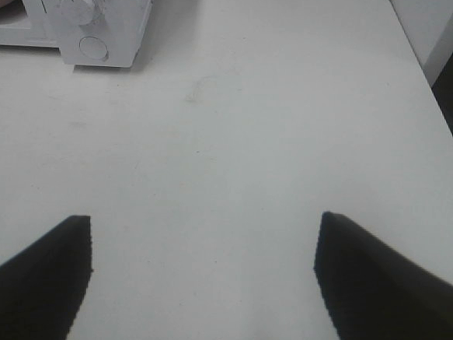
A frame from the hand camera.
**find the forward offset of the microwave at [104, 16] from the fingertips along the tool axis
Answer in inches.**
15.1

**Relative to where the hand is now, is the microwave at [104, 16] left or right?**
left

